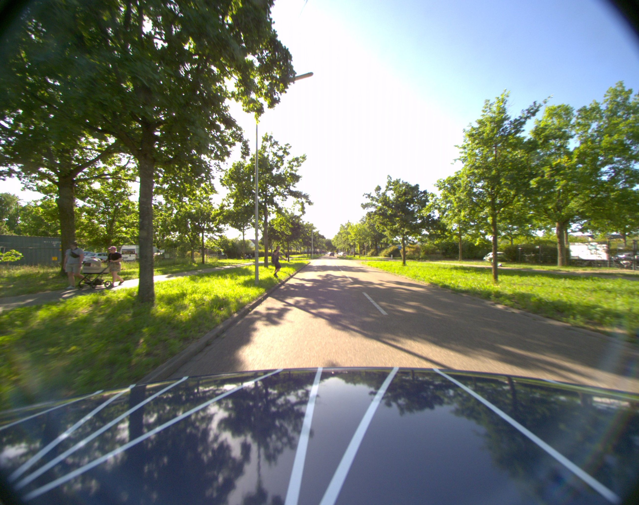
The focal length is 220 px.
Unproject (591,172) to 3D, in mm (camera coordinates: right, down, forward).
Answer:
(17447, -5316, 14474)

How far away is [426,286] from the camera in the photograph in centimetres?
1128

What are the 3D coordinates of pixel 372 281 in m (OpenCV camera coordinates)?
(3.07, 1.57, 13.28)

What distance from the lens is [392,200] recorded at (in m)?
24.5

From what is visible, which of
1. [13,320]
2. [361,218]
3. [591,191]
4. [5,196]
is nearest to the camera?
[13,320]

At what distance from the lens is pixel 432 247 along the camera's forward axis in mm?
46866

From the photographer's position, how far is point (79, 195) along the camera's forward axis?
1356 cm

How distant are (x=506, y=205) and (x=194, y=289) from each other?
1272 centimetres

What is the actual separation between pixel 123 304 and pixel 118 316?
6.10ft

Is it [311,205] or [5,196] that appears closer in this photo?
[5,196]

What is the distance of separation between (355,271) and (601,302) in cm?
1422

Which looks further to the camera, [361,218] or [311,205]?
[361,218]

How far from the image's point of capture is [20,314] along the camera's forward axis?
5306 mm

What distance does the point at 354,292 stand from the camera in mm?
9668

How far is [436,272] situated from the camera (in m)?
16.9

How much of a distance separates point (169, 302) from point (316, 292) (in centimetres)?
506

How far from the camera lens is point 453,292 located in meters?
9.00

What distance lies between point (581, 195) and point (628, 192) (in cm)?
183

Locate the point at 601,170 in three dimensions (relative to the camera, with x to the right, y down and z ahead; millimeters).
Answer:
(17492, -5245, 13969)

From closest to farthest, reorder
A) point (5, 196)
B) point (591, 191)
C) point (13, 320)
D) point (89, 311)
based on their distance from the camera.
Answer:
point (13, 320) → point (89, 311) → point (5, 196) → point (591, 191)

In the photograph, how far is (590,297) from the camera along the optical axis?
7846mm

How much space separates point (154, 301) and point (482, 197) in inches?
503
